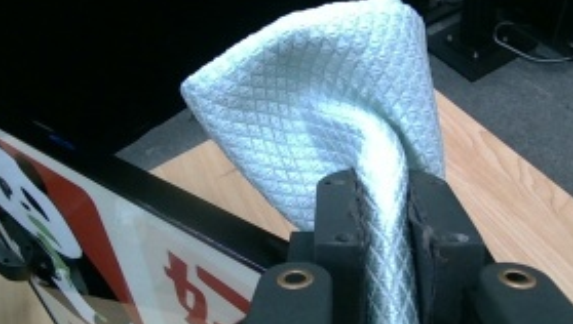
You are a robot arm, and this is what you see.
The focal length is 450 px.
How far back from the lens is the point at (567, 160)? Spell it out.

one hundred sixteen centimetres

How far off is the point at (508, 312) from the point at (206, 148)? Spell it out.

fifty-five centimetres

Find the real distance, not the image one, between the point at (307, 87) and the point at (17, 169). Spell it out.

eighteen centimetres

